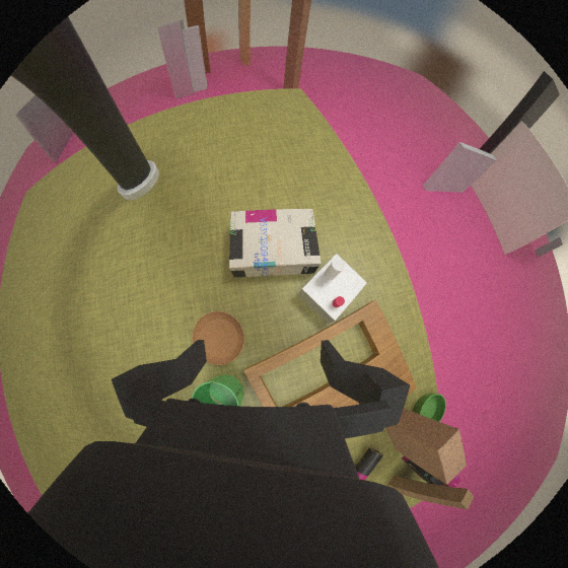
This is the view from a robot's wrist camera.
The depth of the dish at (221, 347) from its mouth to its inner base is 0.9 cm.
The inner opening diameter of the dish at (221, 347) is 6.6 cm.
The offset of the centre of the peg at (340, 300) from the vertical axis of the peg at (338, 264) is 3.6 cm.
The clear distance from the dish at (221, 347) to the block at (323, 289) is 8.4 cm.
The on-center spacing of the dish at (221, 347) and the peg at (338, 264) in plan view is 15.8 cm.
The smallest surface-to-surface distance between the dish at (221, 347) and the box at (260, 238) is 4.9 cm.
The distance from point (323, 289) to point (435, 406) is 28.1 cm.
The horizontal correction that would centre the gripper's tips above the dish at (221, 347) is 6.0 cm.
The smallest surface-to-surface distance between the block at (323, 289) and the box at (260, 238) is 0.4 cm.
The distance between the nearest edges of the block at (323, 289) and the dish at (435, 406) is 19.6 cm.
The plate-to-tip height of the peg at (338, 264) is 3.7 cm.
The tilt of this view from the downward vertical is 16 degrees.
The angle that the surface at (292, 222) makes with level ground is 0 degrees.
